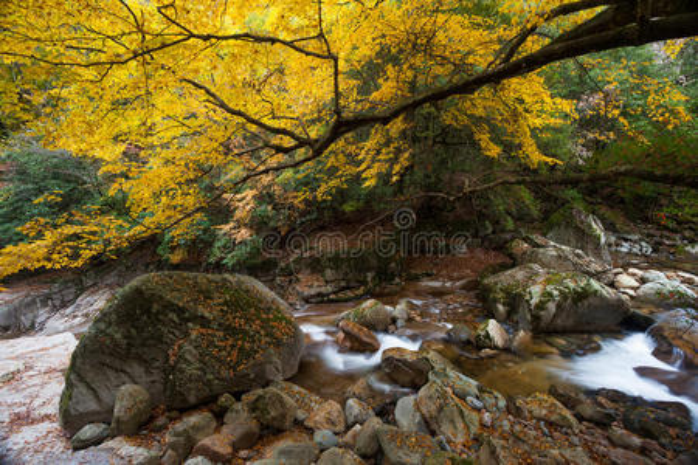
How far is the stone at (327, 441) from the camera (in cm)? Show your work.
Endpoints: (313, 438), (338, 438)
True size ≈ 28.3 cm
Apparent size = 338 − 313 = 25 px
Focal length ≈ 260 px
Distance = focal length × true size ÷ apparent size = 260 × 28.3 ÷ 25 = 294.3 cm
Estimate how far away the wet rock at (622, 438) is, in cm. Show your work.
Endpoints: (607, 434), (642, 444)
True size ≈ 39.8 cm
Apparent size = √((642 − 607)² + (444 − 434)²) = 36 px
Distance = focal length × true size ÷ apparent size = 260 × 39.8 ÷ 36 = 287.4 cm
